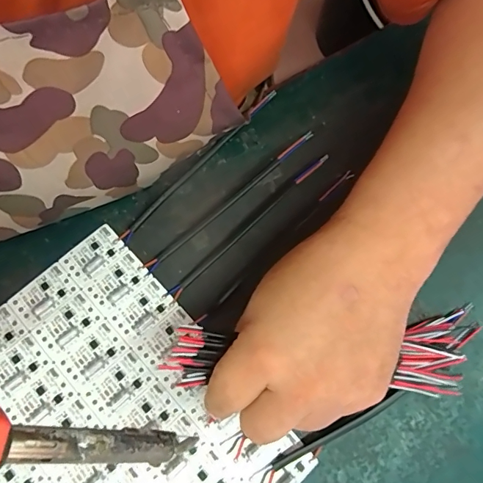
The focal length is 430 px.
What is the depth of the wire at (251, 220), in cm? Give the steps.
Edge pixels: (172, 295), (324, 155)
Actual size ≈ 13.9 cm
Apparent size = √((324 - 172)² + (295 - 155)²) = 207 px
Depth = focal length × actual size / apparent size = 430 × 13.9 / 207 = 28.9 cm
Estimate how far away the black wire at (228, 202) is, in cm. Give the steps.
Edge pixels: (147, 268), (312, 133)
Actual size ≈ 14.4 cm
Apparent size = √((312 - 147)² + (268 - 133)²) = 213 px
Depth = focal length × actual size / apparent size = 430 × 14.4 / 213 = 29.1 cm
